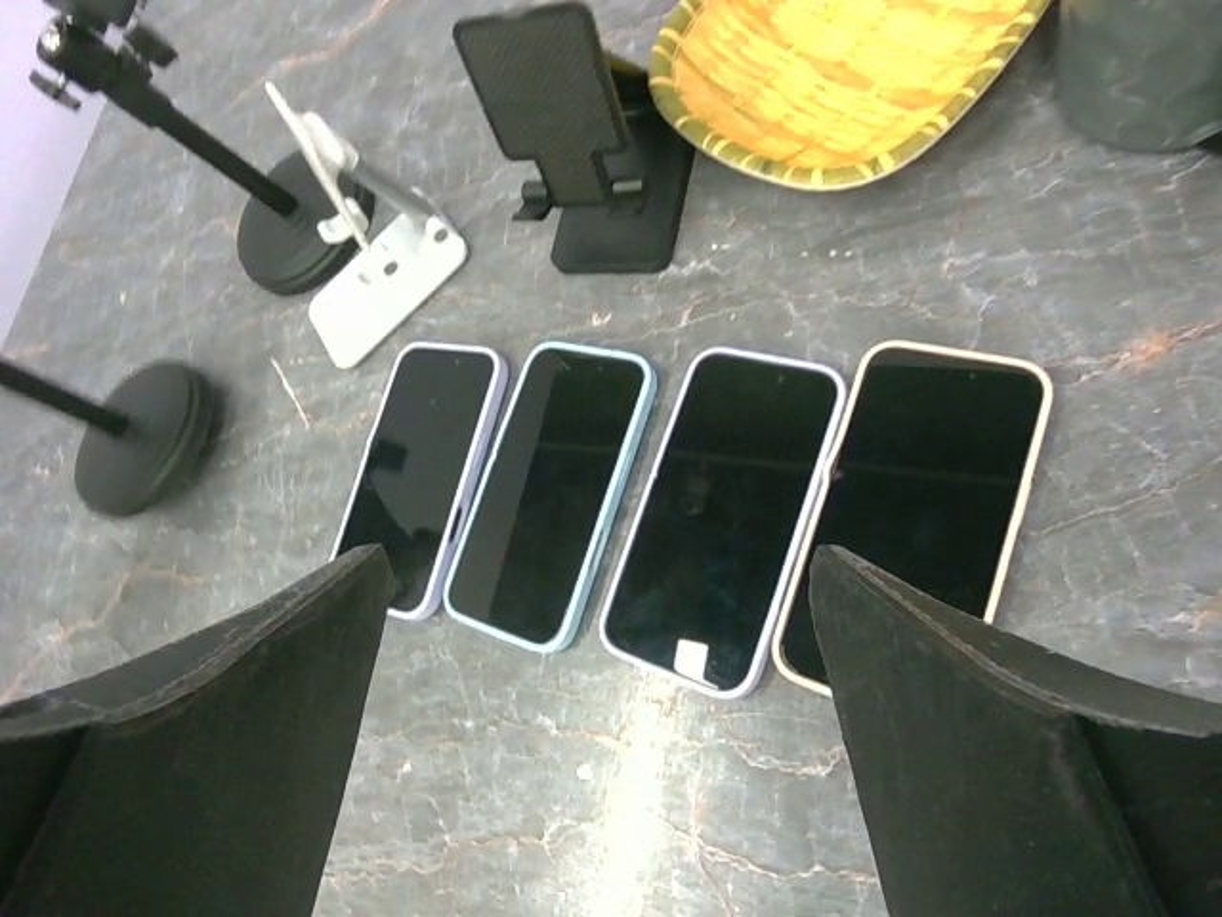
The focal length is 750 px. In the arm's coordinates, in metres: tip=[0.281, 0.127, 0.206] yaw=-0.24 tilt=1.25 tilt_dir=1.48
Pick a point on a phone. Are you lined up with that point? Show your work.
Phone: pixel (701, 577)
Where the gripper would land if it went straight down: (784, 650)
Gap right in the picture ≈ -0.034 m
Gap up in the picture ≈ 0.033 m
Picture right, in the arm's axes = (cos(yaw), sin(yaw)) = (cos(-0.24), sin(-0.24)) = (0.971, -0.238)
Picture up, in the arm's axes = (-sin(yaw), cos(yaw)) = (0.238, 0.971)
Move = gap right × picture right + gap up × picture up = -0.034 × (0.971, -0.238) + 0.033 × (0.238, 0.971) = (-0.025, 0.040) m
New position = tip + move = (0.281, 0.127) + (-0.025, 0.040) = (0.256, 0.167) m
Distance to move = √((-0.025)² + 0.040²) = 0.047 m
Lined up (within 0.02 m)? 0.047 ≥ 0.02, so no
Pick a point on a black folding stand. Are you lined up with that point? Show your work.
Black folding stand: pixel (287, 258)
Where the gripper would land if it went straight down: (784, 650)
Gap right in the picture ≈ -0.304 m
Gap up in the picture ≈ 0.266 m
Picture right, in the arm's axes = (cos(yaw), sin(yaw)) = (cos(-0.24), sin(-0.24)) = (0.971, -0.238)
Picture up, in the arm's axes = (-sin(yaw), cos(yaw)) = (0.238, 0.971)
Move = gap right × picture right + gap up × picture up = -0.304 × (0.971, -0.238) + 0.266 × (0.238, 0.971) = (-0.232, 0.331) m
New position = tip + move = (0.281, 0.127) + (-0.232, 0.331) = (0.049, 0.458) m
Distance to move = √((-0.232)² + 0.331²) = 0.404 m
Lined up (within 0.02 m)? 0.404 ≥ 0.02, so no
